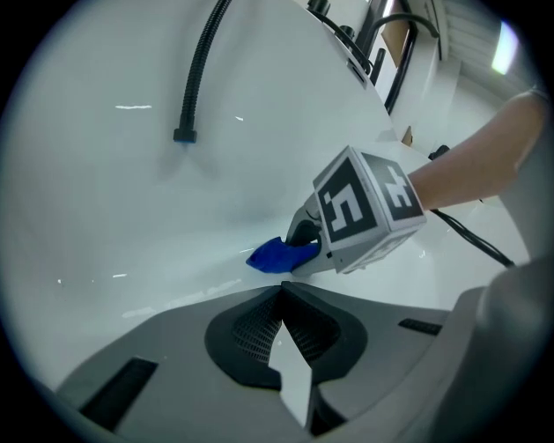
nearer the camera? point x=159, y=231 or point x=201, y=270
Format: JSON
=> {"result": "point x=159, y=231"}
If I drew a straight line from point x=201, y=270 to the cloth at x=279, y=256, how long would it be (cm)? Format: JSON
=> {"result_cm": 11.7}
I need the depth offset of point x=223, y=109 relative to point x=184, y=138, please. Use cm. Format: JSON
=> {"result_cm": 2.0}
what is distance of the cloth at x=279, y=256 to the camera
Use cm. Format: JSON
=> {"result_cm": 19.2}
